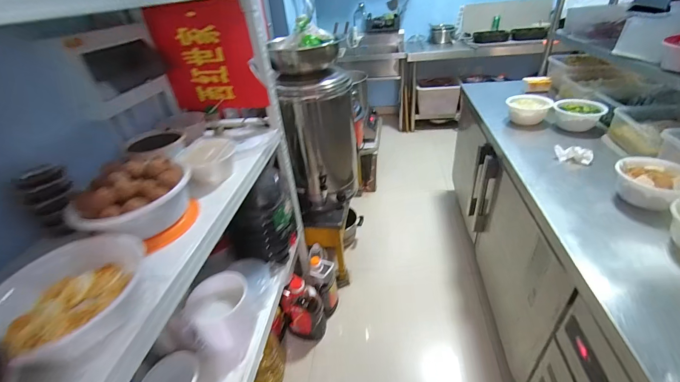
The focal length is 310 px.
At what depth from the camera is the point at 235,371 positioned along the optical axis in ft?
2.996

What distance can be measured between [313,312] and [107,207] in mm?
1032

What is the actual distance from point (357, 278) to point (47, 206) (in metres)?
1.604

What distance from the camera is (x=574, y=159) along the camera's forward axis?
3.801 ft

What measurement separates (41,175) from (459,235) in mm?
2062

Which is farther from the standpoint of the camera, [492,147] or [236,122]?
[492,147]

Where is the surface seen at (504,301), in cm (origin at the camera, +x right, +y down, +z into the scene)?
(68.4, 45.8, 128.7)

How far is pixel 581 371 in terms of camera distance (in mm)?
751

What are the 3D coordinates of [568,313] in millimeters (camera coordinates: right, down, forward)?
(595, 319, 809)

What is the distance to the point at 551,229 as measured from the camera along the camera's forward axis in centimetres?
87.7

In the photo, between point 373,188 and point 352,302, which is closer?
point 352,302

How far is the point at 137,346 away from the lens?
50.5 cm

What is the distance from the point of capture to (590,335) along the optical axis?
71.8cm

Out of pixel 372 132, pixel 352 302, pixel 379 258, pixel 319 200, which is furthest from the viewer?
pixel 372 132

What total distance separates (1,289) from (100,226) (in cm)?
16.8

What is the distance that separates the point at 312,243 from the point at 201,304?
2.477 ft

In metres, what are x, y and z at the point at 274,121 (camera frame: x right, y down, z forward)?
(-0.245, -0.260, 1.165)

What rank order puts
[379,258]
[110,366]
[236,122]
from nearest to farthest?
[110,366] < [236,122] < [379,258]

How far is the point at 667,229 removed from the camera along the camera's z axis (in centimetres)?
81.5

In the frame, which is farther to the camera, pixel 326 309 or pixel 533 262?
pixel 326 309

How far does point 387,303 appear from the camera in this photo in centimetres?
194.4

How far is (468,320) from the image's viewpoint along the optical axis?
4.987 feet

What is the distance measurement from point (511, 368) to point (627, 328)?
2.452 feet
